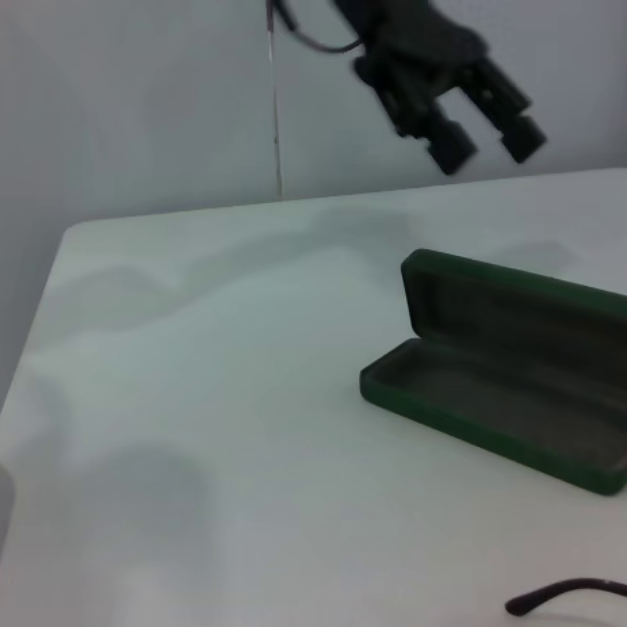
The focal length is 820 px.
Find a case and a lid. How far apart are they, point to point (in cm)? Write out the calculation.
Case: at (550, 373), depth ≈ 49.9 cm
Lid: at (608, 344), depth ≈ 46.0 cm
Gap across the image ≈ 2.6 cm
Depth gap = 49.9 - 46.0 = 3.9 cm
Total distance = sqrt(gap across the image^2 + depth gap^2) = sqrt(2.6^2 + 3.9^2) = 4.7 cm
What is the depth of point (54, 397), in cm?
54.6
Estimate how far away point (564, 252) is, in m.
0.717
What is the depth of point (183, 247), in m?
0.762
